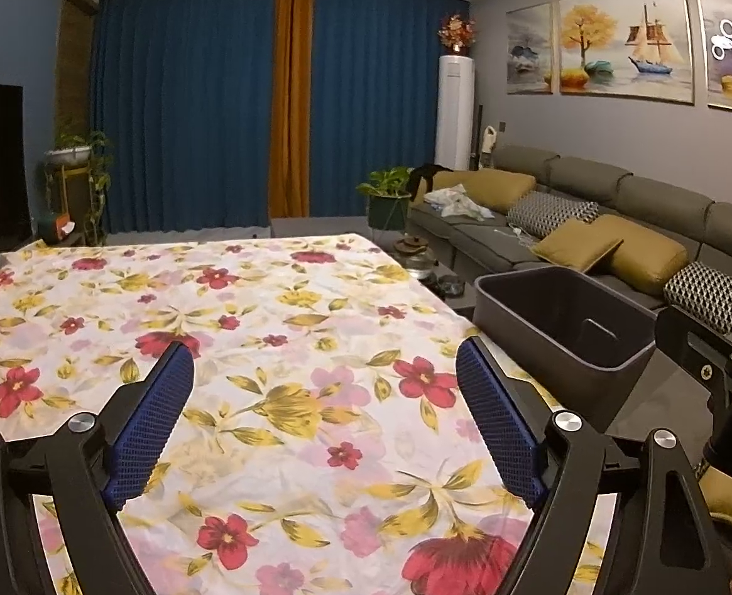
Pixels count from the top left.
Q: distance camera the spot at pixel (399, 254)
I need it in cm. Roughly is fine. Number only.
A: 129
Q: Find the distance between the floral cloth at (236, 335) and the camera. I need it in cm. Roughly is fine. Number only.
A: 44
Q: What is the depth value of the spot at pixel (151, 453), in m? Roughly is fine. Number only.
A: 0.08
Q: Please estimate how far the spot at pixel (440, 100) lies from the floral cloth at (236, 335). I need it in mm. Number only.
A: 3562
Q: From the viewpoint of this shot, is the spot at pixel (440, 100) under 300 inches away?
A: yes
